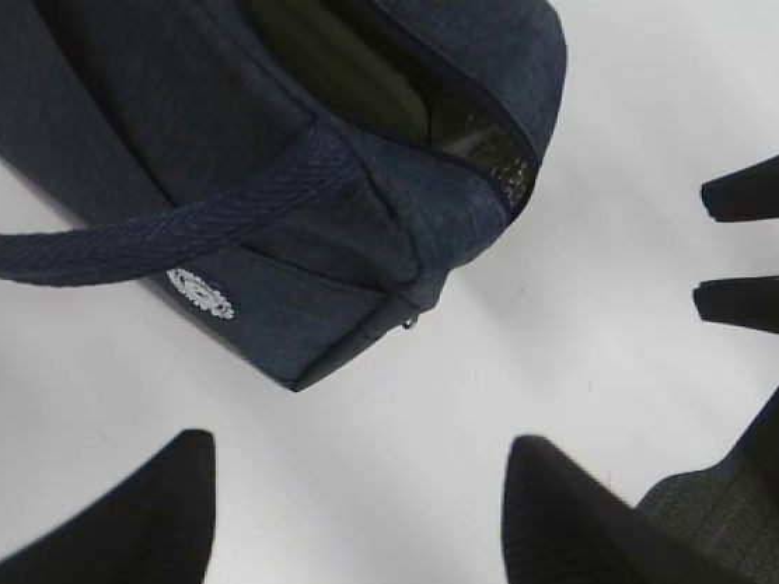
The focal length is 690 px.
At a constant speed, which of the white logo at (x=199, y=293) or the handle at (x=143, y=245) would the camera reach later if heading straight for it?
A. the handle
B. the white logo
Answer:
B
After spinning the image half a turn, is the handle at (x=143, y=245) on the left-hand side?
A. yes
B. no
Answer:
B
